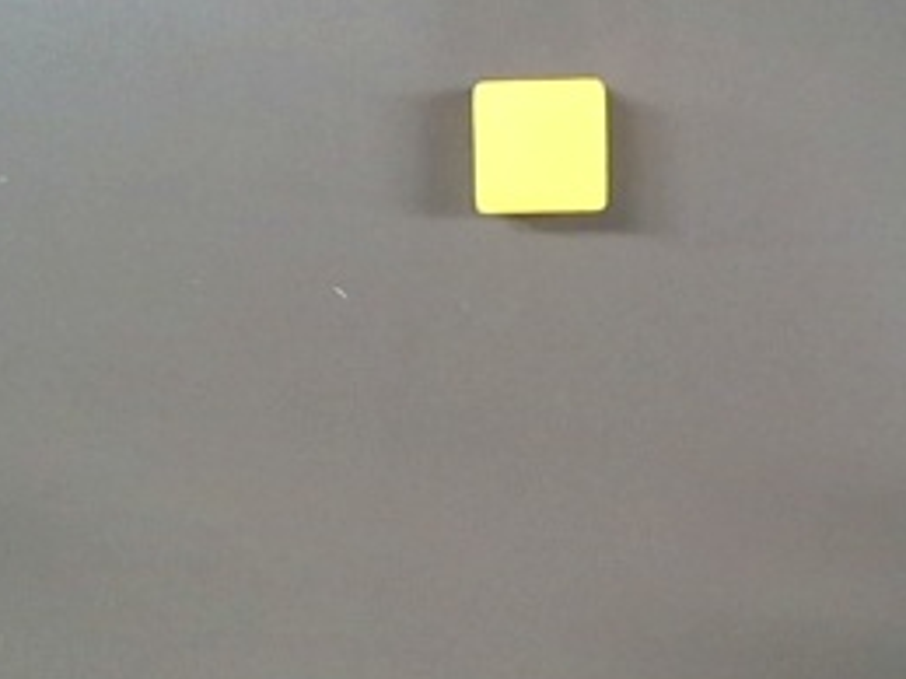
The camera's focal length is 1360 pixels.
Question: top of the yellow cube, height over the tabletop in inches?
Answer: 2.0

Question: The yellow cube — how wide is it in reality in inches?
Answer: 2.0

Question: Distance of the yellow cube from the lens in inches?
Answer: 20.1

